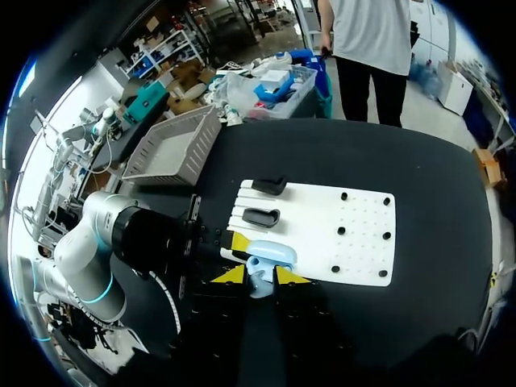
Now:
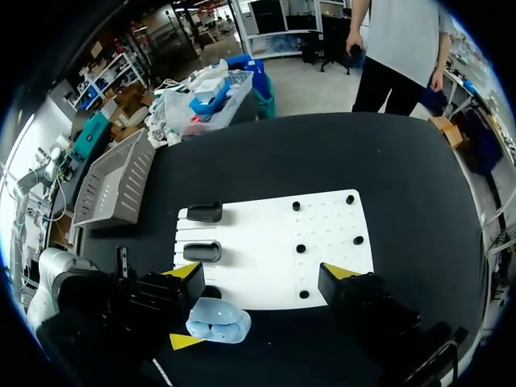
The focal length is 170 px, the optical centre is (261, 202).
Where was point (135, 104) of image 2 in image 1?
[193, 79]
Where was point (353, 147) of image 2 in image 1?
[397, 159]
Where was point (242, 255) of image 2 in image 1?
[292, 227]
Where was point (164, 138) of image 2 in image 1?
[225, 116]
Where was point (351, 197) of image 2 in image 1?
[387, 200]
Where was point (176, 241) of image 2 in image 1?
[235, 205]
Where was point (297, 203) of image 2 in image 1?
[345, 194]
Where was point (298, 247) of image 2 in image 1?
[339, 229]
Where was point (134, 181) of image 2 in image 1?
[200, 148]
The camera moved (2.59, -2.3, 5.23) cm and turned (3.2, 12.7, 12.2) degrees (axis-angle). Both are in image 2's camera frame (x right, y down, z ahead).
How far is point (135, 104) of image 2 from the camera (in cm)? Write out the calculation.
Match in image 1: (193, 79)
Lens distortion: too large to triangulate
Depth by eye ≈ 176.8 cm
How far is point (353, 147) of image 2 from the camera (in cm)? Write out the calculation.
Match in image 1: (397, 159)
Lens distortion: too large to triangulate
Depth by eye ≈ 27.3 cm
